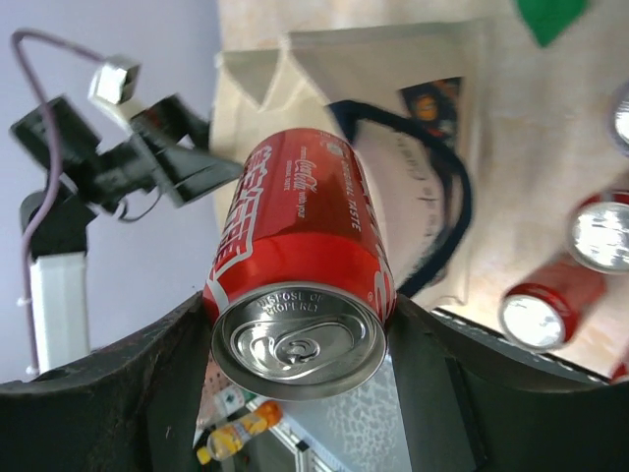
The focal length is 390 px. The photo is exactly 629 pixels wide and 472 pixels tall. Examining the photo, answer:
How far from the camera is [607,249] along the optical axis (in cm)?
28.2

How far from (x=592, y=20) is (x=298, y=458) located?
3.576 feet

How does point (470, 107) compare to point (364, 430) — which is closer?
point (470, 107)

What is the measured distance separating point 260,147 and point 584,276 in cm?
33.2

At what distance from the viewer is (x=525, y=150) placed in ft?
1.358

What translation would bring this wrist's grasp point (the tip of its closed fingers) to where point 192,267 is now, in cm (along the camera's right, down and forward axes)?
(-29.9, 5.1, 80.5)

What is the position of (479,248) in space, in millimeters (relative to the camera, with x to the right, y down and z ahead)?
(209, 11, 486)

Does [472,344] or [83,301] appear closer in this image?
[472,344]

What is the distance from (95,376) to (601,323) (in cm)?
48.2

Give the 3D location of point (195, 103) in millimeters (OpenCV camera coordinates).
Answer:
(-261, -296, 838)

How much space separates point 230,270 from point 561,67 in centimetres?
40.7

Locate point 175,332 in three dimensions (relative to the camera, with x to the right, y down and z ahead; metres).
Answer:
(-0.035, 0.024, 0.097)

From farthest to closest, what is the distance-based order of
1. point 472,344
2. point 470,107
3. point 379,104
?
1. point 470,107
2. point 379,104
3. point 472,344

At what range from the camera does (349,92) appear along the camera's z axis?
284 mm

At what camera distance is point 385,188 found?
0.288 meters

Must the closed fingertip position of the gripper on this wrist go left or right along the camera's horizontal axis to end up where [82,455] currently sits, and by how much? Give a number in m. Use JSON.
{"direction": "left", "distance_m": 0.032}

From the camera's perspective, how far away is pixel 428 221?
322mm

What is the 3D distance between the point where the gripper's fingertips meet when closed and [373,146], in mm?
167

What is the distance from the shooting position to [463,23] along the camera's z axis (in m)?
0.427

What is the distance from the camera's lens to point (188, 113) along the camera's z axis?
18.49 inches

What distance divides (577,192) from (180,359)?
0.425 m

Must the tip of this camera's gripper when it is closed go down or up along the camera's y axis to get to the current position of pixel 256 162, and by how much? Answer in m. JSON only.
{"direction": "up", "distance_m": 0.054}

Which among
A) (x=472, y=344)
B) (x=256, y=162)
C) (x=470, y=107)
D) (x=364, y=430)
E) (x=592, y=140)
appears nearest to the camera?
(x=472, y=344)

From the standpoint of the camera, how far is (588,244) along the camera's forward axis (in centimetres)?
29.2

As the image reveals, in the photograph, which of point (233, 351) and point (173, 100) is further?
point (173, 100)

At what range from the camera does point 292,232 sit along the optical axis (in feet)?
0.381

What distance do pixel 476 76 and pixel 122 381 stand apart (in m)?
0.474
